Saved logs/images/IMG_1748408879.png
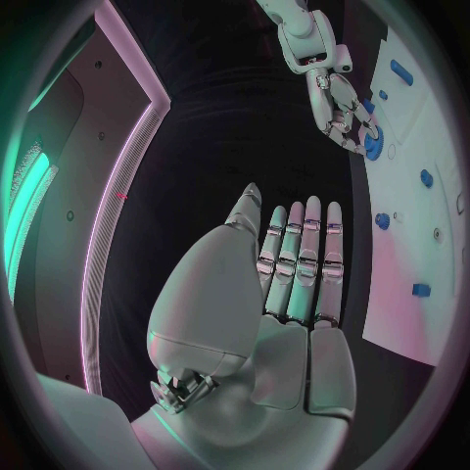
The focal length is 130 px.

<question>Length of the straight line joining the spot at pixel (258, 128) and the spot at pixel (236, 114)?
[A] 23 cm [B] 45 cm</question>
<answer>A</answer>
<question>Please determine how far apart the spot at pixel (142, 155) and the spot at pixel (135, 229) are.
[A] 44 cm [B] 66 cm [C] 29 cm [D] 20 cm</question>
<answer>B</answer>
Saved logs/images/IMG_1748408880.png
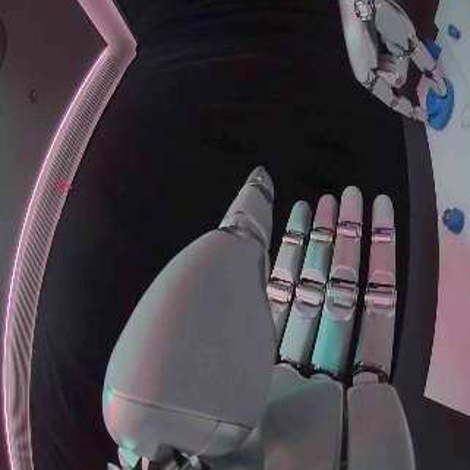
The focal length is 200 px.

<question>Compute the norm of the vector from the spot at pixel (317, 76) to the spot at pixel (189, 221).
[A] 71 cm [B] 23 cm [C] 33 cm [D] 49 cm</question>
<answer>A</answer>
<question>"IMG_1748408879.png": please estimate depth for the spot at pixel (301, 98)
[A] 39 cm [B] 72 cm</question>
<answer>B</answer>
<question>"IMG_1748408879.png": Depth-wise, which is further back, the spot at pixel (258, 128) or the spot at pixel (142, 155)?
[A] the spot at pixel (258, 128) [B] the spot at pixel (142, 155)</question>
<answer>B</answer>
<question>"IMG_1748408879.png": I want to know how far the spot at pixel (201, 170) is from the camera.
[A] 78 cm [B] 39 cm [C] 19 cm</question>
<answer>A</answer>
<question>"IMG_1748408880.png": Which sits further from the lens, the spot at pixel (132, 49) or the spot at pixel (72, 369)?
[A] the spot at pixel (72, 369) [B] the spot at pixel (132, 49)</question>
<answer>B</answer>
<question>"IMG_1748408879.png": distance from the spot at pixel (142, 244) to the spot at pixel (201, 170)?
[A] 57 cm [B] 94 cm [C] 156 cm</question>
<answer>A</answer>
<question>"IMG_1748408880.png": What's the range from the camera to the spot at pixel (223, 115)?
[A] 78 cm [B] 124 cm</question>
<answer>A</answer>
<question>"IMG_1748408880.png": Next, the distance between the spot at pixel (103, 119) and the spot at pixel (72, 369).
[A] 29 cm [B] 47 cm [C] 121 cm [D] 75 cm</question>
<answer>C</answer>
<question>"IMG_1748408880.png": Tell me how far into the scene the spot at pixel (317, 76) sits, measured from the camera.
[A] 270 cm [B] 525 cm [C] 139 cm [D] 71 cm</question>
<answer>D</answer>
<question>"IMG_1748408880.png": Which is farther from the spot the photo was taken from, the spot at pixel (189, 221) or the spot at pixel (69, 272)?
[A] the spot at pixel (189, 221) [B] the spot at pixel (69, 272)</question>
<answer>B</answer>
